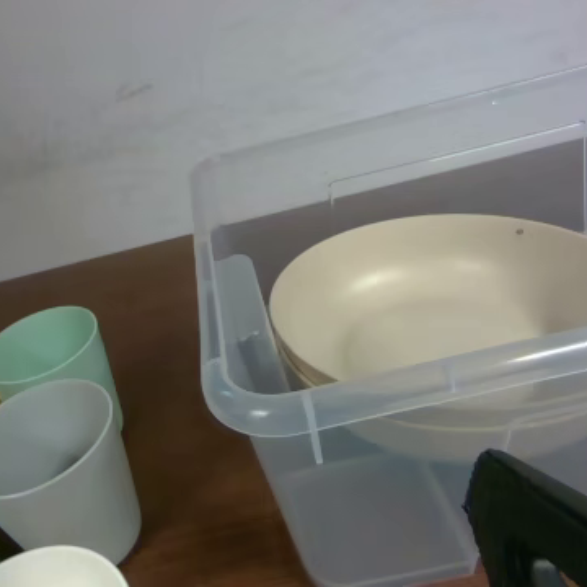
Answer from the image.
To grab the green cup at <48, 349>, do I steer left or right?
left
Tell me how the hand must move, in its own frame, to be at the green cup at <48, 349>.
11.9 cm to the left / 12.1 cm down / 23.8 cm forward
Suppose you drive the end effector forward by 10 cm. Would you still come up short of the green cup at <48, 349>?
yes
